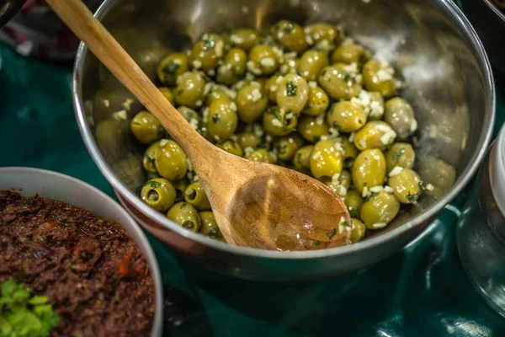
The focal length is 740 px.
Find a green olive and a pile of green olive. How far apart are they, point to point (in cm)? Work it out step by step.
Green olive: at (369, 169), depth ≈ 43.7 cm
Pile of green olive: at (285, 121), depth ≈ 45.0 cm
Difference across the image ≈ 5.7 cm
Depth difference = 45.0 − 43.7 = 1.3 cm
Total distance = √(difference across the image² + depth difference²) = √(5.7² + 1.3²) = 5.8 cm
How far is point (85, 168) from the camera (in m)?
0.480
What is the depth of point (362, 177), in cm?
43.8
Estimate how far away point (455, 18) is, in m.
0.421
